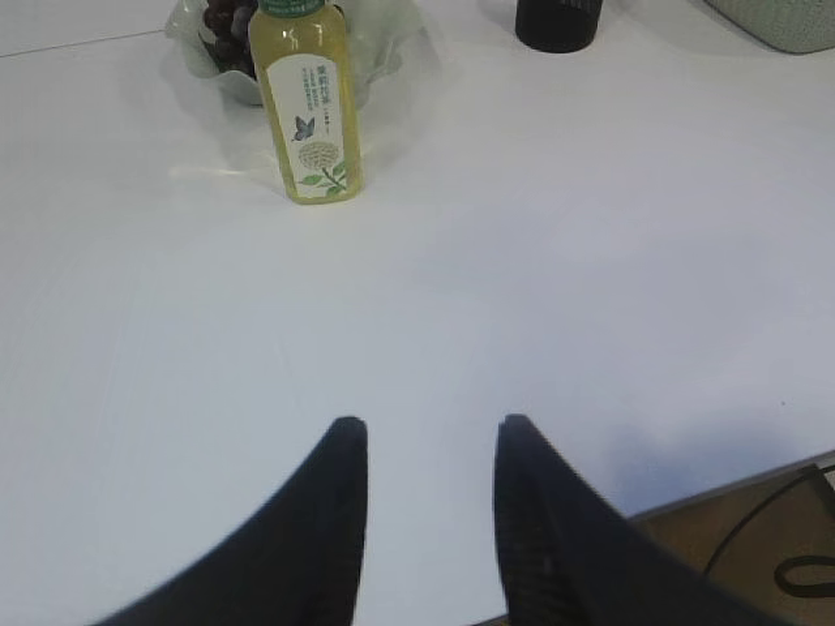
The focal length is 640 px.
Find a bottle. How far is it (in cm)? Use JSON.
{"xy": [296, 35], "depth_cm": 39.3}
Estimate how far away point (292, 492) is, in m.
0.090
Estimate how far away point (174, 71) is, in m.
0.609
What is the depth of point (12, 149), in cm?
54.1
